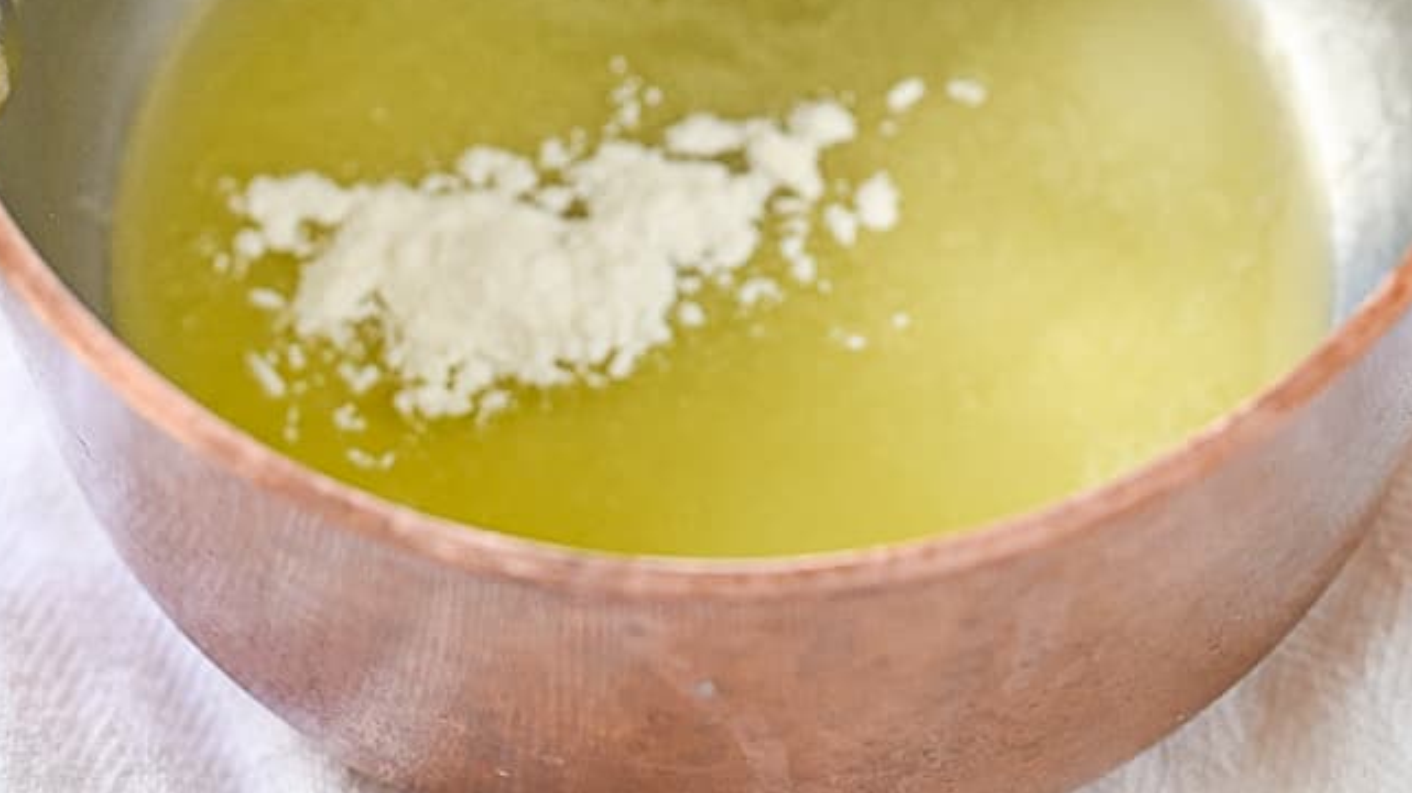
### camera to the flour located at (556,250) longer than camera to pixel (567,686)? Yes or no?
Yes.

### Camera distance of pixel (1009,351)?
45.0 cm.

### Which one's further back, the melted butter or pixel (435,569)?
The melted butter.

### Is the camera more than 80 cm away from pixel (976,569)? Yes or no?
No.

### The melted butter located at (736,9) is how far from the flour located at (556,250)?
3.6 cm.

